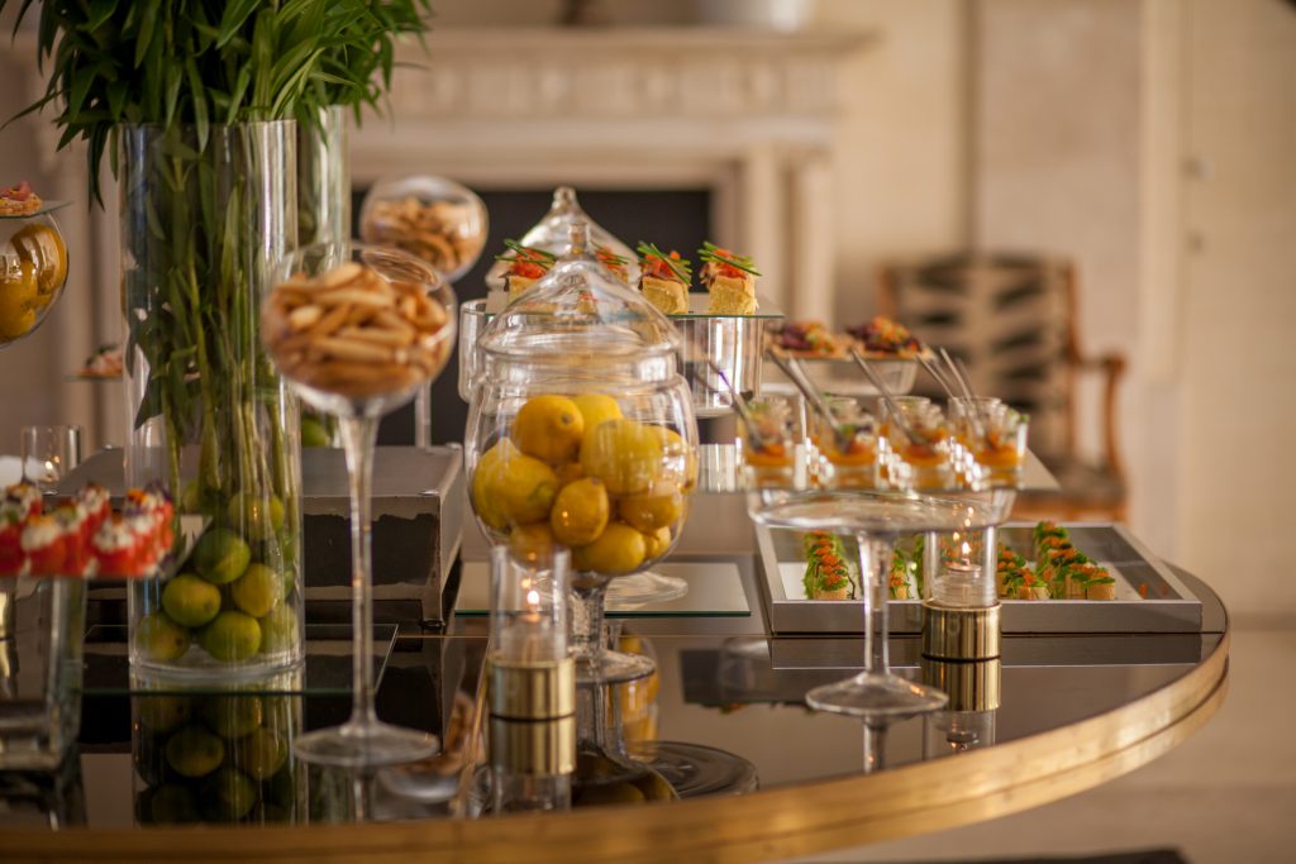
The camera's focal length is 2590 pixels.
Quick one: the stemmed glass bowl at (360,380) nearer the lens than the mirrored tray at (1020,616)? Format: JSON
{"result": true}
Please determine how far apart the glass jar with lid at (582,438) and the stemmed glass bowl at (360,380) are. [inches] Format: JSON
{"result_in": 9.3}
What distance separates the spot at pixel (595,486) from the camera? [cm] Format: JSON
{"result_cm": 203.0}
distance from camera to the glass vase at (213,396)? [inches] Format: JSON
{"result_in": 81.6}
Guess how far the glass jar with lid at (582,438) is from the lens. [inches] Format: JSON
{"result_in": 80.3}
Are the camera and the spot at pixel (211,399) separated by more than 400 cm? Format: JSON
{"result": false}
